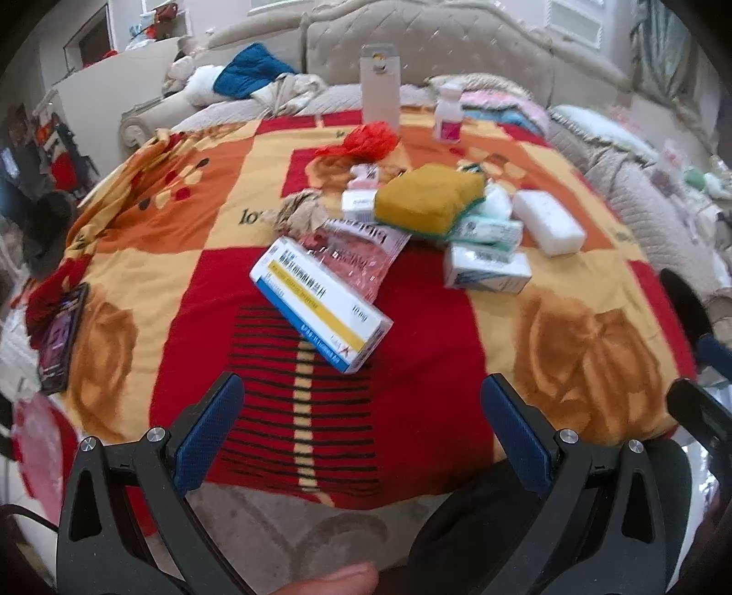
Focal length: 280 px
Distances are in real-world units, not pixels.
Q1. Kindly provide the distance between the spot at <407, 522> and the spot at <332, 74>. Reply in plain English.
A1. 2001 mm

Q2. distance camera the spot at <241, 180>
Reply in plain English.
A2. It's 366 mm away.

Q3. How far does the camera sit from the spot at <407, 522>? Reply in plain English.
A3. Close to 482 mm.

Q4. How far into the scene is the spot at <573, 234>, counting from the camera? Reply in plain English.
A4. Roughly 236 mm from the viewpoint.

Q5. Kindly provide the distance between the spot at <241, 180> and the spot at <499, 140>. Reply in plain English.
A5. Roughly 483 mm in a straight line.

